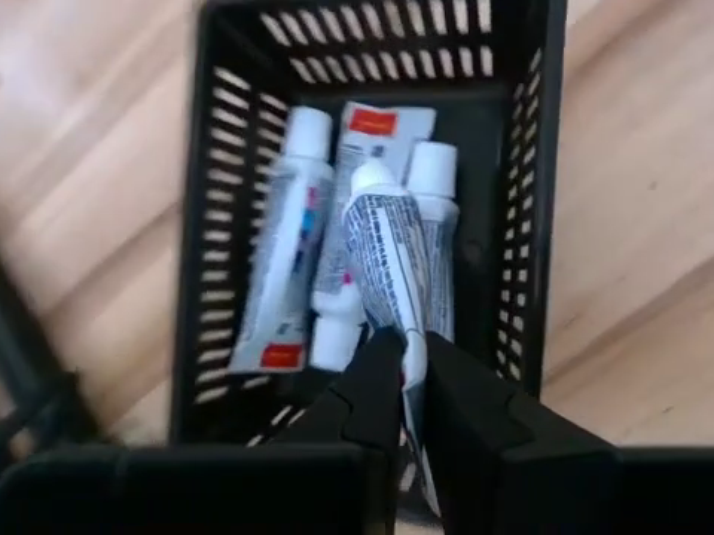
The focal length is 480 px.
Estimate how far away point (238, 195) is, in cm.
17.3
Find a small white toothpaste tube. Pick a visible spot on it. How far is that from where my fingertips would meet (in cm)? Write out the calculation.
Where the fingertips would meet: pixel (410, 356), depth ≈ 11.0 cm
Small white toothpaste tube: pixel (269, 342), depth ≈ 17.5 cm
Ahead = object depth - fingertip depth = 17.5 - 11.0 = 6.5 cm
Right of the fingertips ≈ -4.5 cm
Down from the fingertips ≈ 0.7 cm
Total distance = sqrt(ahead^2 + right^2 + down^2) = sqrt(6.5^2 + (-4.5)^2 + 0.7^2) = 7.9 cm
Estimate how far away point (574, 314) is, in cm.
17.0
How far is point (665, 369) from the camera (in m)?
0.162
